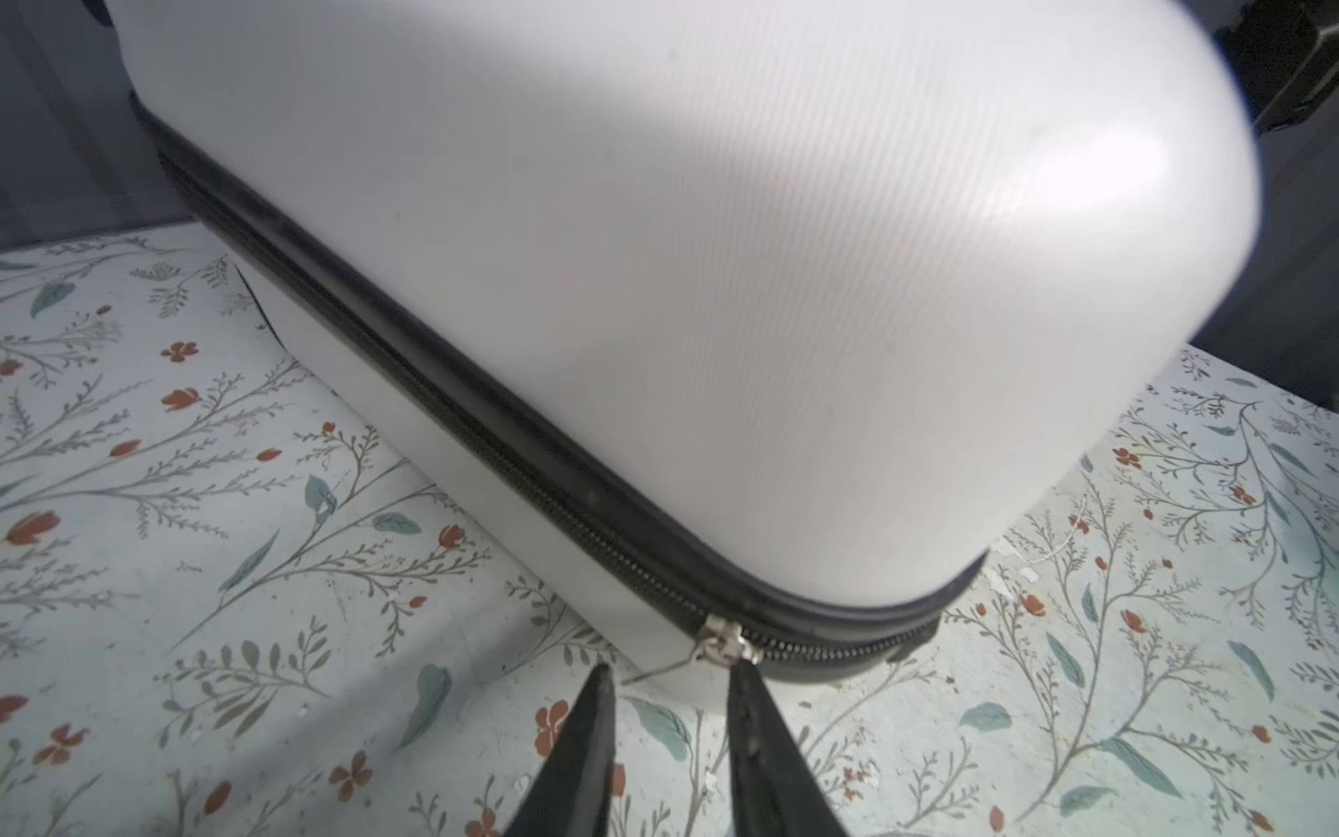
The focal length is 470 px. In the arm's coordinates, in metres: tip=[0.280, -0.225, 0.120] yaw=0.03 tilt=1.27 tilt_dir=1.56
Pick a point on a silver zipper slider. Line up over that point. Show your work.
Silver zipper slider: at (720, 646)
Where the gripper would land: (626, 801)
Gap right in the picture ≈ 0.012 m
Gap up in the picture ≈ 0.008 m
Picture right, in the arm's axes = (cos(yaw), sin(yaw)) = (cos(0.03), sin(0.03)) = (1.000, 0.030)
Picture up, in the arm's axes = (-sin(yaw), cos(yaw)) = (-0.030, 1.000)
Move = gap right × picture right + gap up × picture up = 0.012 × (1.000, 0.030) + 0.008 × (-0.030, 1.000) = (0.012, 0.008) m
New position = tip + move = (0.280, -0.225) + (0.012, 0.008) = (0.292, -0.217) m
Length of the move = √(0.012² + 0.008²) = 0.014 m
Lined up already (within 0.02 m)? 0.014 < 0.02, so yes
